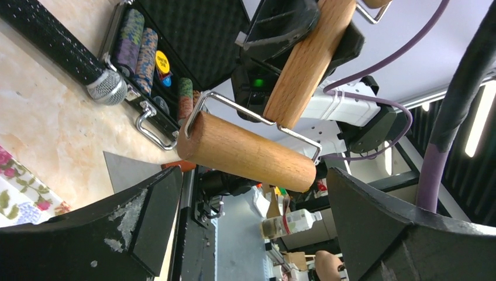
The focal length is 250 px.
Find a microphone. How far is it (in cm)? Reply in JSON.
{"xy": [26, 14], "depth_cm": 27.6}
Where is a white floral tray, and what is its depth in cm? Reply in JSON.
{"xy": [31, 203], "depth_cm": 24.5}
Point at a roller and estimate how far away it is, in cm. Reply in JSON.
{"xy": [221, 146], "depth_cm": 13.6}
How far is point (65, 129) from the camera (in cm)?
31.0
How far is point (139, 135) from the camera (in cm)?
45.0
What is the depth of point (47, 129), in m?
0.287
